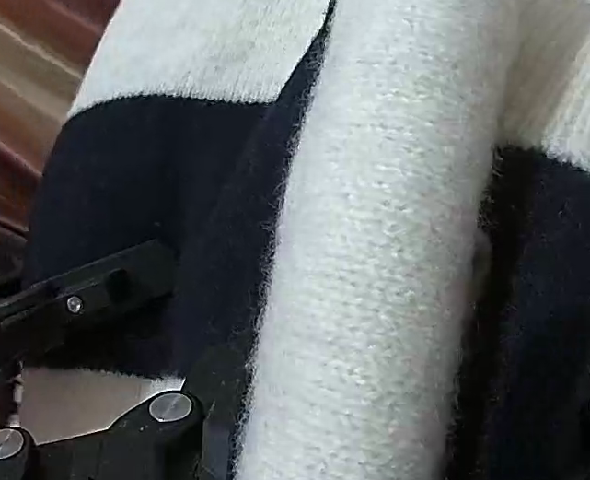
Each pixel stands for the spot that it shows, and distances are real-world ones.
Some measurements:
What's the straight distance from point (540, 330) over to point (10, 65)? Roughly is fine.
Point (10, 65) lies at a distance from point (540, 330) of about 1594 millimetres.
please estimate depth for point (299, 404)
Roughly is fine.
In camera coordinates, point (299, 404) has a depth of 70 millimetres.
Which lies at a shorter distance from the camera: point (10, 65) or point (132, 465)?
For point (10, 65) versus point (132, 465), closer to the camera is point (132, 465).
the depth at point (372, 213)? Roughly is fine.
The z-distance from the camera to point (372, 213) is 73 millimetres.
